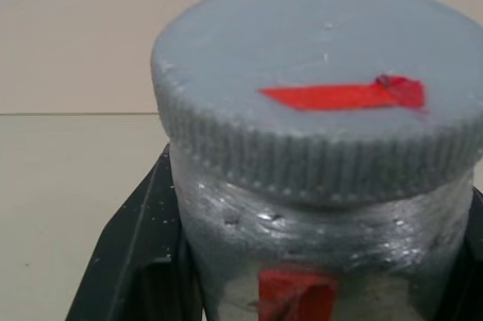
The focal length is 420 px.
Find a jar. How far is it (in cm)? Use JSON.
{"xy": [359, 85], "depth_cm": 5.4}
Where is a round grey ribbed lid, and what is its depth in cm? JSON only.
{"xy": [300, 32], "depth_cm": 6.1}
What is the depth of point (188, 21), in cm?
6.3
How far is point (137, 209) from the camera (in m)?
0.07
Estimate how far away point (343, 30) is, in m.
0.06
